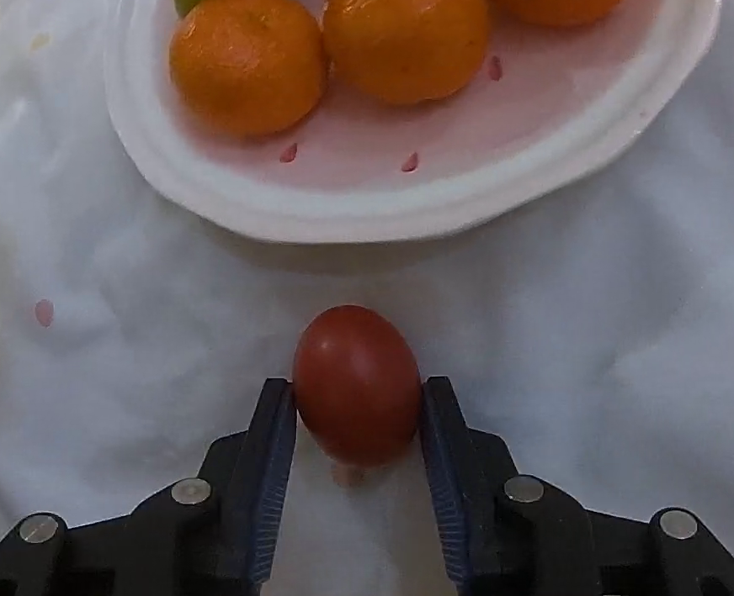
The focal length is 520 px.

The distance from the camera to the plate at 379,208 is 113 mm.
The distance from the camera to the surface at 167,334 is 156 mm.
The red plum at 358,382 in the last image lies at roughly 112 mm from the camera.
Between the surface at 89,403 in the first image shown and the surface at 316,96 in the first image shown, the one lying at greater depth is the surface at 89,403 in the first image shown.
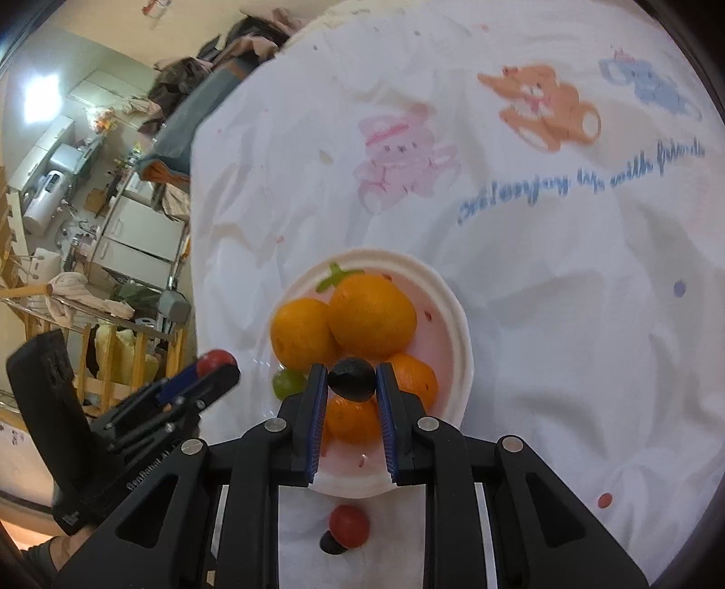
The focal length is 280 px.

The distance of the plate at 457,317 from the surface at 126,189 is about 2857 mm.
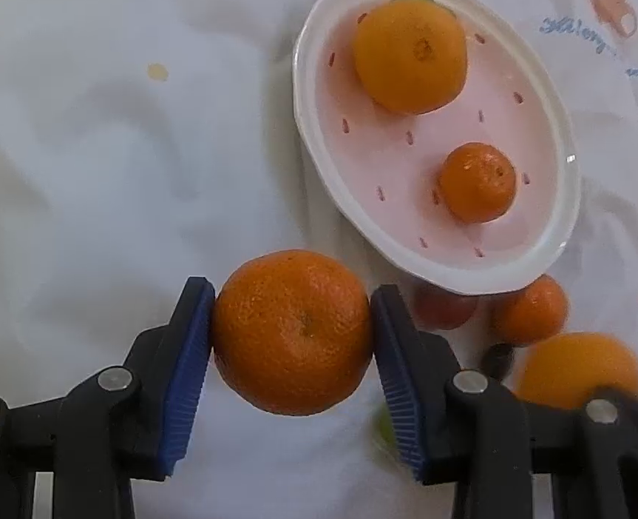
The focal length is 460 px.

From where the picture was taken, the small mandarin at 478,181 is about 223 mm away.
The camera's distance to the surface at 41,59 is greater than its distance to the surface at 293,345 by 58 mm.
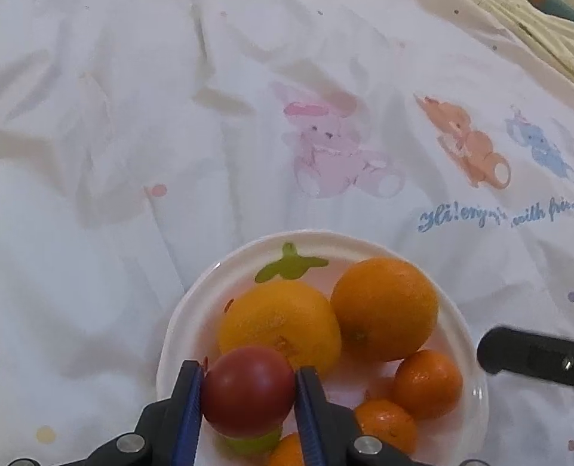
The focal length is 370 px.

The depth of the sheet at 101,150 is 255 mm.
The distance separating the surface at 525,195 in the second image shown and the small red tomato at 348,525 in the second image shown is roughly 271 mm.
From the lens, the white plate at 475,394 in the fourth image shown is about 196 mm away.
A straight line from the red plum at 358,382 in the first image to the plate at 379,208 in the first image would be 38 mm long.
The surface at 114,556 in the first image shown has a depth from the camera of 70 mm.
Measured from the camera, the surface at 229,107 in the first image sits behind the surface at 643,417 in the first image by 24 mm.
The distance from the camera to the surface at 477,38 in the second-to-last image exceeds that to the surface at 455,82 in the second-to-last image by 55 mm.
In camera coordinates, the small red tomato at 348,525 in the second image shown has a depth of 162 mm.
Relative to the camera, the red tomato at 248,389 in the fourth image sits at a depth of 99 mm.
